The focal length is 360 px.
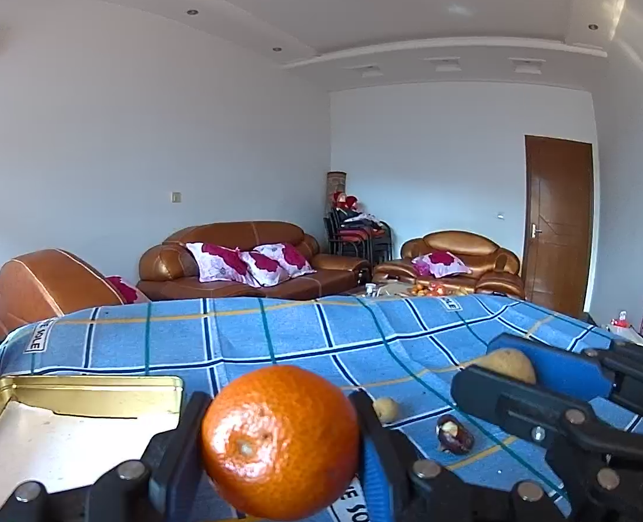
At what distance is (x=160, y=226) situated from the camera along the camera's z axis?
2.71m

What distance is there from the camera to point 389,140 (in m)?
4.44

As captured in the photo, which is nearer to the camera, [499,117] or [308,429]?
[308,429]

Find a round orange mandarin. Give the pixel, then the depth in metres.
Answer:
(281,443), 0.079 metres

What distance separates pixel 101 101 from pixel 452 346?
2783 mm

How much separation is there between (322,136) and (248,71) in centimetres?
149.6

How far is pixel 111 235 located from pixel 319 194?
2.83 m

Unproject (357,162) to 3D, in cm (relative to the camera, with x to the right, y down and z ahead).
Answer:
(49.8, -131.7, 468.3)

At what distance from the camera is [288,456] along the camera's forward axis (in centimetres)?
7.7

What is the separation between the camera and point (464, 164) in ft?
13.22

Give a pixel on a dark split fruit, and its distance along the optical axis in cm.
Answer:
(455, 433), 25.4 cm

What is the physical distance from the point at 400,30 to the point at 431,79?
1.11 meters

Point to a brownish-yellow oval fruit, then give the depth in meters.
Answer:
(507,364), 0.116 meters

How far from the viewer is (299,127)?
423.0 centimetres

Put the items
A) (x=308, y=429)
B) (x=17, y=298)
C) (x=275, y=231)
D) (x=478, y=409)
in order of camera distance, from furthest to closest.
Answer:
(x=275, y=231) → (x=17, y=298) → (x=478, y=409) → (x=308, y=429)

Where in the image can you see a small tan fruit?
(385, 408)

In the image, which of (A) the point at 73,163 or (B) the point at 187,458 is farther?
(A) the point at 73,163

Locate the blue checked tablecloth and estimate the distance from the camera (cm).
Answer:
[290, 343], 44.2 cm

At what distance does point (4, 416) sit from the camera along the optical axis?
0.689 feet

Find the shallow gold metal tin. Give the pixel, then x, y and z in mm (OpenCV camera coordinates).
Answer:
(13,396), at (-293, 121, 230)

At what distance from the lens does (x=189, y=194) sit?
2.95 meters

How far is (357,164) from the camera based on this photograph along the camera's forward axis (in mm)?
4679

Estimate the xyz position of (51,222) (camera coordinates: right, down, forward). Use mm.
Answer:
(-1792, -326, 1917)
